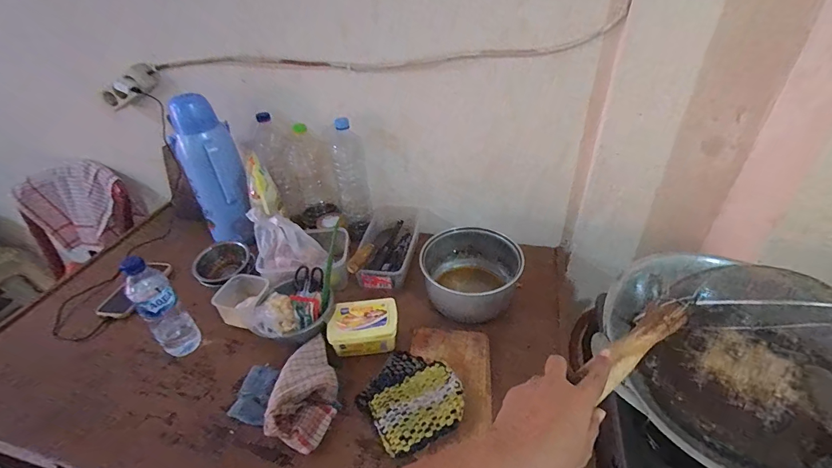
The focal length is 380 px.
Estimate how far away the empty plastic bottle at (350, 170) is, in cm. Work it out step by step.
Endpoints: (341, 116), (357, 223)
True size ≈ 27.8 cm
Size in pixels = √((357 − 341)² + (223 − 116)²) = 108 px
Distance = focal length × true size ÷ size in pixels = 380 × 27.8 ÷ 108 = 97.8 cm
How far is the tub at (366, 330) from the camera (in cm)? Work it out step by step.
Endpoints: (326, 327), (397, 327)
True size ≈ 14.0 cm
Size in pixels = 397 − 326 = 71 px
Distance = focal length × true size ÷ size in pixels = 380 × 14.0 ÷ 71 = 74.9 cm
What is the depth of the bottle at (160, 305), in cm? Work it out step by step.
Endpoints: (128, 257), (189, 354)
True size ≈ 21.4 cm
Size in pixels = √((189 − 128)² + (354 − 257)²) = 115 px
Distance = focal length × true size ÷ size in pixels = 380 × 21.4 ÷ 115 = 70.7 cm
